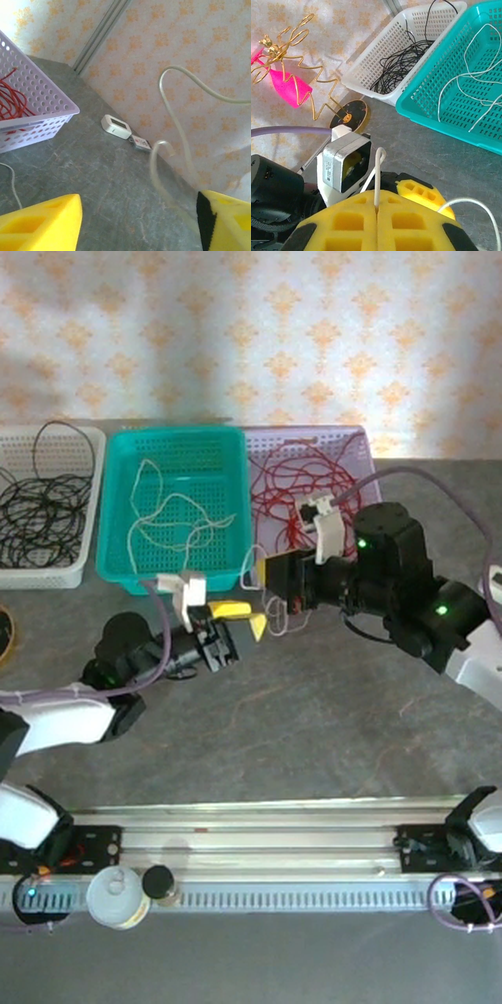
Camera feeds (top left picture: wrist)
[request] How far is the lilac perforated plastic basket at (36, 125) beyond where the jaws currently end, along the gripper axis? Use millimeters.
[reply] ~199mm
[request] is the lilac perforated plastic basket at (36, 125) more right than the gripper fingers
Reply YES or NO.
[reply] NO
